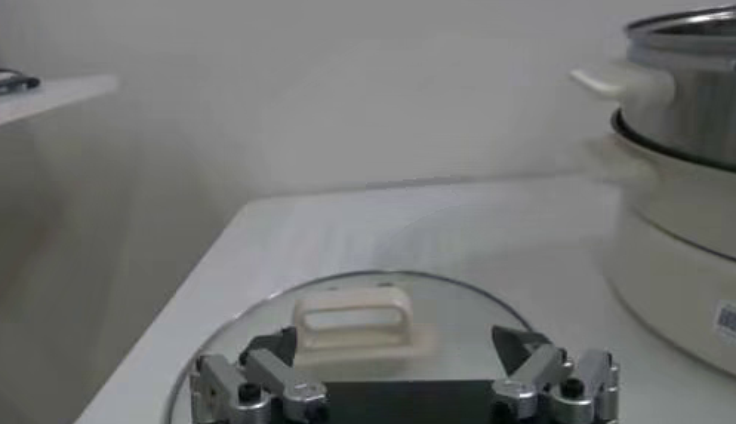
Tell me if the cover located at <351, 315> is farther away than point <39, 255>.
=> no
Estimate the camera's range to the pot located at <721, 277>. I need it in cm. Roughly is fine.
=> ~30 cm
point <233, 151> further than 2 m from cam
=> no
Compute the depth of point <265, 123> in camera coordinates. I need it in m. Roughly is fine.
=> ~0.71 m
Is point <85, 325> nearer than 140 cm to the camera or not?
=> yes
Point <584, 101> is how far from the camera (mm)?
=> ~664 mm
